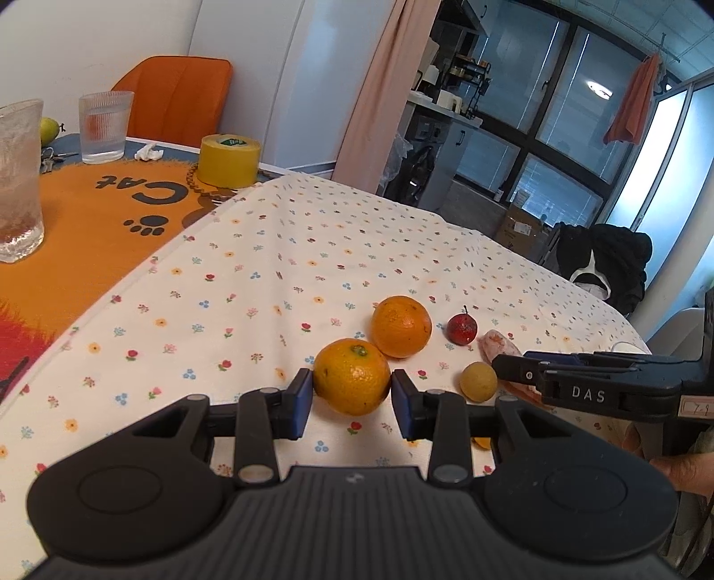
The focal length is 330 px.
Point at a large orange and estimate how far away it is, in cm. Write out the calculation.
Location: (400, 321)
Opposite edges: (399, 358), (403, 295)
Span in pixels = √((403 − 399)² + (358 − 295)²) = 63 px
Actual span ≈ 4.1 cm
Depth = focal length × actual span / span in pixels = 330 × 4.1 / 63 = 21.5 cm
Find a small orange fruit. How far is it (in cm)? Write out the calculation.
Location: (350, 375)
Opposite edges: (313, 373), (389, 380)
Span in pixels = √((389 − 313)² + (380 − 373)²) = 76 px
Actual span ≈ 3.5 cm
Depth = focal length × actual span / span in pixels = 330 × 3.5 / 76 = 15.2 cm
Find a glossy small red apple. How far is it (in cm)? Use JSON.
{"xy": [462, 329], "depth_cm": 25.3}
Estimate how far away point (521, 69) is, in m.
2.00
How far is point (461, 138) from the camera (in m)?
2.15
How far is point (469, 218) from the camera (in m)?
2.64
